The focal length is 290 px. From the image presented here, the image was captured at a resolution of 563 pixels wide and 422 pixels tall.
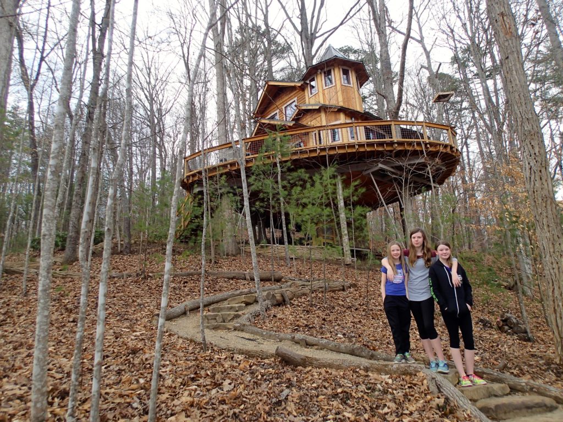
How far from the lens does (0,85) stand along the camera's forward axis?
6195mm

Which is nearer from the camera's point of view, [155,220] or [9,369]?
[9,369]

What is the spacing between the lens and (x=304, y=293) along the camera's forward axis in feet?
28.9

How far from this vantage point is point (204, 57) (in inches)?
236

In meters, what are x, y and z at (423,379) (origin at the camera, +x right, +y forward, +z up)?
(1.66, 3.42, -1.98)

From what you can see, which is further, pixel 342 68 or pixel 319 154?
pixel 342 68

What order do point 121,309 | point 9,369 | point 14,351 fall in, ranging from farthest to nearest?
point 121,309, point 14,351, point 9,369

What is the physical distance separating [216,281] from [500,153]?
440 inches

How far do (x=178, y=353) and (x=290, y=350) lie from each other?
182 centimetres

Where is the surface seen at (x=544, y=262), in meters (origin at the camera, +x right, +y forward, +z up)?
(4.21, 4.67, -0.82)

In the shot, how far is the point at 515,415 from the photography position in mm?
3018

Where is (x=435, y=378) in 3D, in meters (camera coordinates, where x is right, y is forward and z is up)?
(1.73, 3.26, -1.88)

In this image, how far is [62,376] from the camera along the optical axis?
3.48 meters

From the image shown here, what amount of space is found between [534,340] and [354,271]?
640cm

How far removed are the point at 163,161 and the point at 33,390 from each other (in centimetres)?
1684

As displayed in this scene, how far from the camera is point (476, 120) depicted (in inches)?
609

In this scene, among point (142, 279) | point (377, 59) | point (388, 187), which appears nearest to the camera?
point (142, 279)

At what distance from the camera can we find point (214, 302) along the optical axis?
7844mm

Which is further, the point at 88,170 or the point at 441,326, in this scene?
the point at 88,170

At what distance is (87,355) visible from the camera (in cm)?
418

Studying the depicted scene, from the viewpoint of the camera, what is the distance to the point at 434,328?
141 inches

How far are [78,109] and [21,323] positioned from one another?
4.44m

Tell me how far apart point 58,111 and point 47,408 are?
8.86ft
